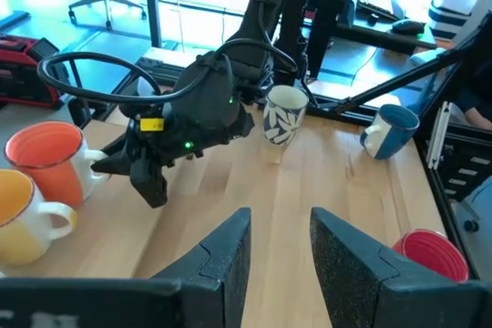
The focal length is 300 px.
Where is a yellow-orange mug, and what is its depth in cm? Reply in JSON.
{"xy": [7, 232], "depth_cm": 30.3}
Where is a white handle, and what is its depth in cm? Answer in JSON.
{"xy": [50, 208], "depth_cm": 33.1}
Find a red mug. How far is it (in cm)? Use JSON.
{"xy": [423, 245], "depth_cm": 42.3}
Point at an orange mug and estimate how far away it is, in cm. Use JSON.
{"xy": [47, 153], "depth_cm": 39.3}
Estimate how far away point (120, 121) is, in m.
0.625
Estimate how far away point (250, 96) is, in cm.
36.2
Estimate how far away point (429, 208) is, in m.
0.590
